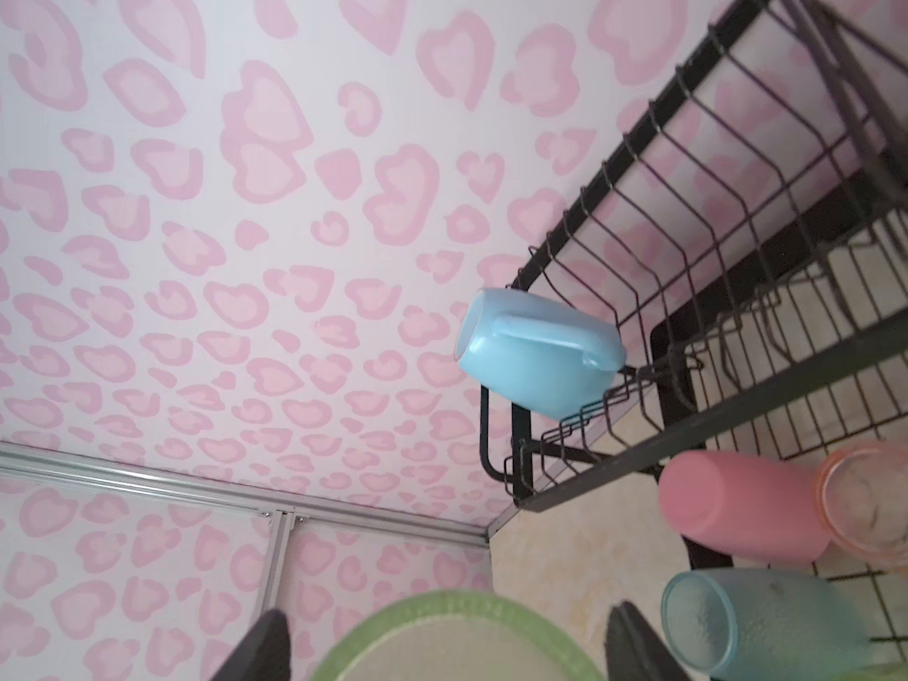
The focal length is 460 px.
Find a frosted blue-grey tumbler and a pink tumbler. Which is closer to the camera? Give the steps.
Frosted blue-grey tumbler: at (772, 630), depth ≈ 28.6 cm
Pink tumbler: at (736, 506), depth ≈ 31.5 cm
Compare the depths: 28.6 < 31.5
Closer to the camera: frosted blue-grey tumbler
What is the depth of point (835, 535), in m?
0.266
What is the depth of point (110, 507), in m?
0.749
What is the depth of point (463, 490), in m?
0.851
